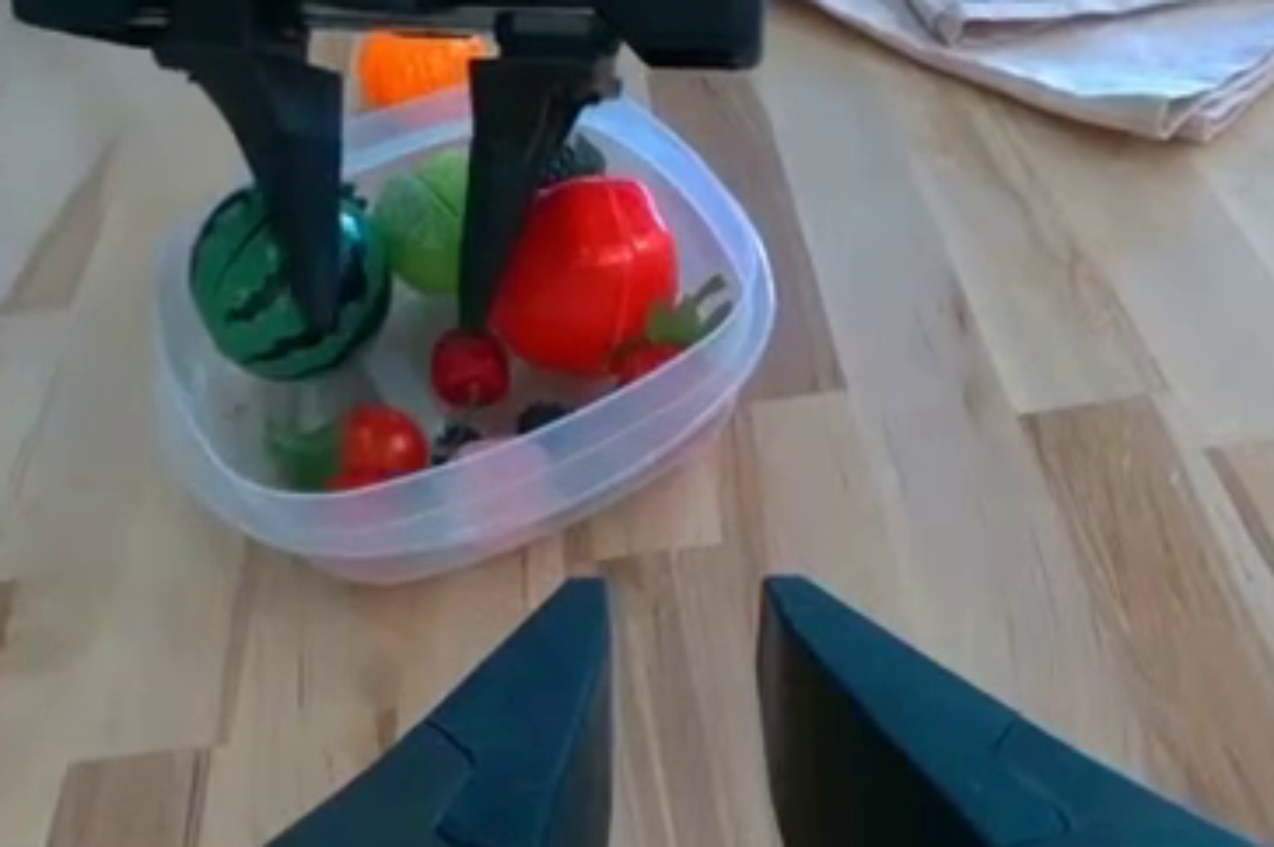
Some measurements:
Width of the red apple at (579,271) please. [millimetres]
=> I'd say 44 mm.
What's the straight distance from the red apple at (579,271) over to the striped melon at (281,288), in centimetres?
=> 8.1 cm
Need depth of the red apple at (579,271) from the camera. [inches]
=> Its depth is about 11.9 in.
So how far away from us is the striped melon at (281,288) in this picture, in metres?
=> The striped melon at (281,288) sits about 0.307 m away.
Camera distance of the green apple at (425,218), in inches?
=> Approximately 12.9 in.
